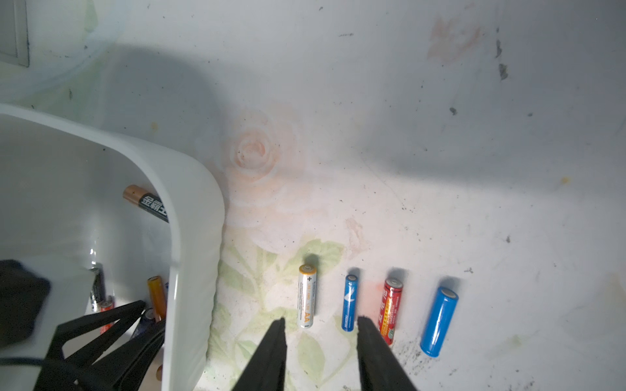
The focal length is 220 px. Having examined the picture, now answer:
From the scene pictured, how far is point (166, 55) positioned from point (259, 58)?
7.8cm

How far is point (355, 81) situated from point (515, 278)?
17.4cm

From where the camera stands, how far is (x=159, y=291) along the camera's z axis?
0.211 metres

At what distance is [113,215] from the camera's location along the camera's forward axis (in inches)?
8.31

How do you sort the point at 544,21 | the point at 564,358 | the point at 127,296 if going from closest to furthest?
the point at 544,21
the point at 564,358
the point at 127,296

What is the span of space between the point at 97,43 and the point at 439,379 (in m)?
0.389

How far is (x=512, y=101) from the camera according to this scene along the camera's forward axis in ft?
0.454

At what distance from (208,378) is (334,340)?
14.7 centimetres

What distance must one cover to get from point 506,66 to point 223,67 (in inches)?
7.51

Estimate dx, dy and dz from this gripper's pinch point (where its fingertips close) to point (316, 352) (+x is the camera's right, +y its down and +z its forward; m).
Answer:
(0.001, 0.078, 0.106)

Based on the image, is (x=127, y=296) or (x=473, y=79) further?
(x=127, y=296)

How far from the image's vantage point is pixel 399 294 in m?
0.164

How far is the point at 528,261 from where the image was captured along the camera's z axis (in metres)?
0.155

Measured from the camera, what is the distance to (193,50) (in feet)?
0.553

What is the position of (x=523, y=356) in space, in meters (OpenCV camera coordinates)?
(0.161, 0.112, 0.169)

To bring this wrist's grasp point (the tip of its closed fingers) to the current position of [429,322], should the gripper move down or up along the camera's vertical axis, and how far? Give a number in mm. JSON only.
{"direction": "down", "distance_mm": 37}

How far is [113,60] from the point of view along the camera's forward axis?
18.2 cm

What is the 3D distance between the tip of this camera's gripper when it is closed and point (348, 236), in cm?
8.7

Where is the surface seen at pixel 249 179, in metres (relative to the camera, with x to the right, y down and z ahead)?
(-0.053, -0.017, 0.180)

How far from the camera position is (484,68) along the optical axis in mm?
138

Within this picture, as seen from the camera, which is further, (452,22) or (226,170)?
(226,170)

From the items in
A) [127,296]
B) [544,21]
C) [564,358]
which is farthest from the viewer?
[127,296]

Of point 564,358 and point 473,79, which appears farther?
point 564,358

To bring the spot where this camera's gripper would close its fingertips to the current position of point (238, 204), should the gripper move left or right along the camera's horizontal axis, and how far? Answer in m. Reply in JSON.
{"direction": "left", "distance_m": 0.065}

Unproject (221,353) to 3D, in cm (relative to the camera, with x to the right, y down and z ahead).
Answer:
(-9.4, 14.4, 22.1)

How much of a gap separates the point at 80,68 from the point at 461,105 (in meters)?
0.306

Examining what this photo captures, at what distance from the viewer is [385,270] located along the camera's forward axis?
17.5 centimetres
